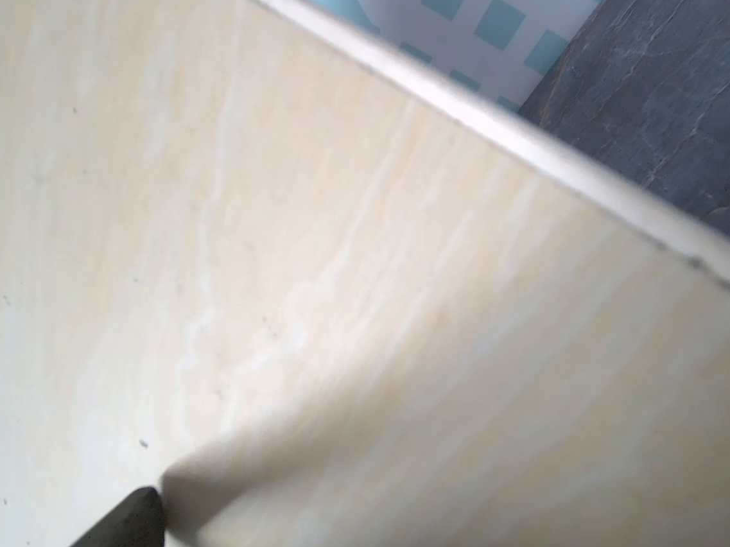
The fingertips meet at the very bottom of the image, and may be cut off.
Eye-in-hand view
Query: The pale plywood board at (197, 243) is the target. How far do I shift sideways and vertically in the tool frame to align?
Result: Move 3.2 centimeters left and 5.8 centimeters up.
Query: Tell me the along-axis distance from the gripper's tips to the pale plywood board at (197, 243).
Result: 1.1 centimeters more.
